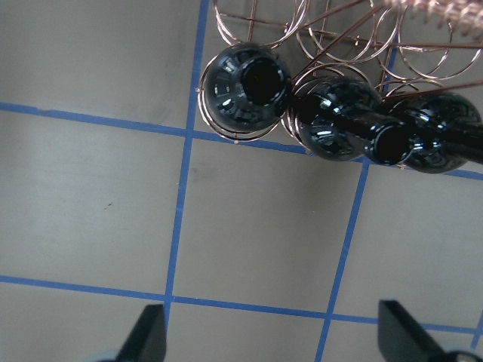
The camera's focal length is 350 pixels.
After a 3 in push forward along its pointing axis, is the end effector still shy of the bottle seen at column 339, row 124?
yep
Say the move that gets the fingers lined up with the bottle seen at column 339, row 124. Give it in inches. Just the number. Use signs: + is right and up.
2.4, 3.5
